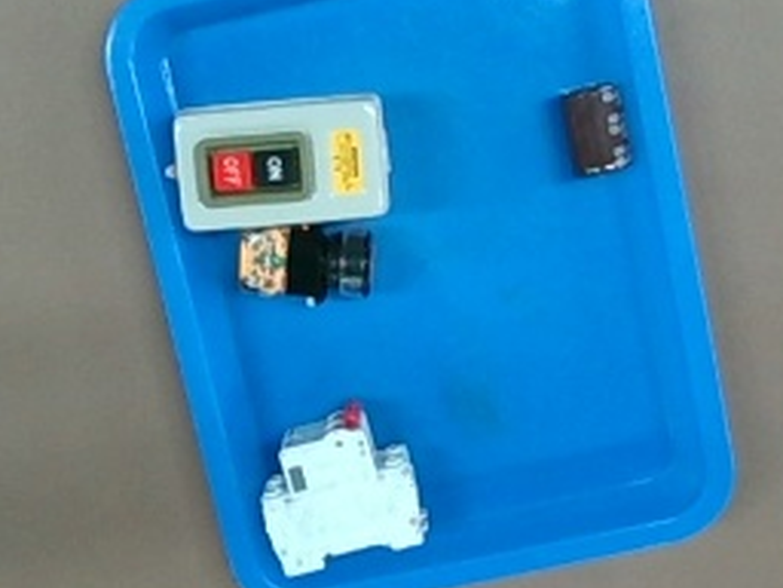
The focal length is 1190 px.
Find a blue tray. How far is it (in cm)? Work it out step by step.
Pixel: (533, 335)
Edge pixels: (169, 312), (683, 201)
Size in pixels = √((683 − 169)² + (312 − 201)²) = 526 px
Physical size ≈ 25.9 cm
Distance from the camera = focal length × physical size / size in pixels = 1190 × 25.9 / 526 = 58.6 cm
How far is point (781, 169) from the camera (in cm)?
60.4
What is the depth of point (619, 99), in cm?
57.5
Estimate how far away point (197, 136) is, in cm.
55.3
